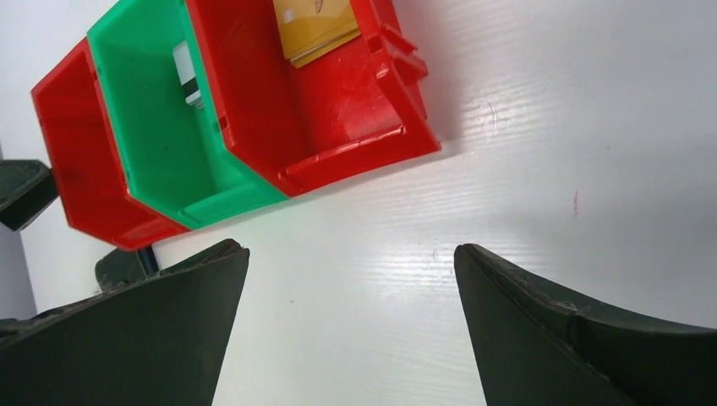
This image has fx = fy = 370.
Input: In comparison with the gold card near x=317, y=21, is the green bin near x=190, y=179 positioned left or right in the photo? Answer in JSON.
Output: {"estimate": "left"}
Input: To reach the green bin near x=190, y=179, which vertical direction in the picture must the gold card near x=317, y=21 travel? Answer in JSON.
Output: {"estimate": "down"}
